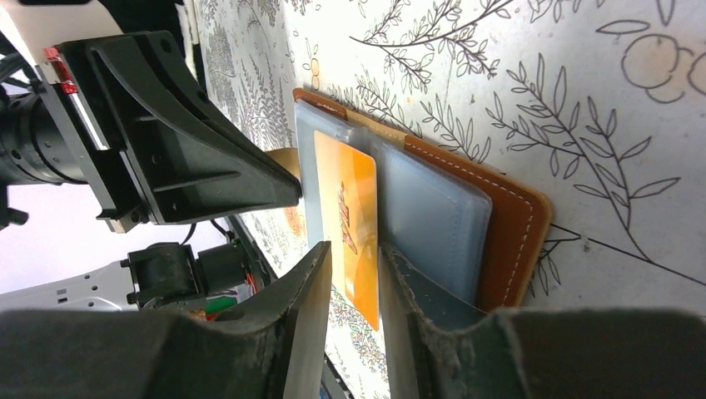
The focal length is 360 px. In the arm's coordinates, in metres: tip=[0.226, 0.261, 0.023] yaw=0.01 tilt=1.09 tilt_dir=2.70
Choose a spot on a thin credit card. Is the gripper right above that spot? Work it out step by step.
Thin credit card: at (344, 165)
Where the gripper would land: (366, 243)
Offset right in the image ≈ -0.019 m
Offset up in the image ≈ 0.029 m
Image right, in the arm's axes = (cos(yaw), sin(yaw)) = (cos(0.01), sin(0.01)) = (1.000, 0.010)
Image up, in the arm's axes = (-sin(yaw), cos(yaw)) = (-0.010, 1.000)
Move = offset right × image right + offset up × image up = -0.019 × (1.000, 0.010) + 0.029 × (-0.010, 1.000) = (-0.019, 0.029) m
Goal = tip + move = (0.226, 0.261) + (-0.019, 0.029) = (0.207, 0.290) m
Distance to move = √((-0.019)² + 0.029²) = 0.035 m
Lined up (within 0.02 m)? 0.035 ≥ 0.02, so no
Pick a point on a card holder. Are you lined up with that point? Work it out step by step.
Card holder: at (520, 218)
Where the gripper would land: (366, 243)
Offset right in the image ≈ 0.058 m
Offset up in the image ≈ 0.037 m
Image right, in the arm's axes = (cos(yaw), sin(yaw)) = (cos(0.01), sin(0.01)) = (1.000, 0.010)
Image up, in the arm's axes = (-sin(yaw), cos(yaw)) = (-0.010, 1.000)
Move = offset right × image right + offset up × image up = 0.058 × (1.000, 0.010) + 0.037 × (-0.010, 1.000) = (0.058, 0.038) m
Goal = tip + move = (0.226, 0.261) + (0.058, 0.038) = (0.284, 0.299) m
Distance to move = √(0.058² + 0.038²) = 0.069 m
Lined up (within 0.02 m)? 0.069 ≥ 0.02, so no
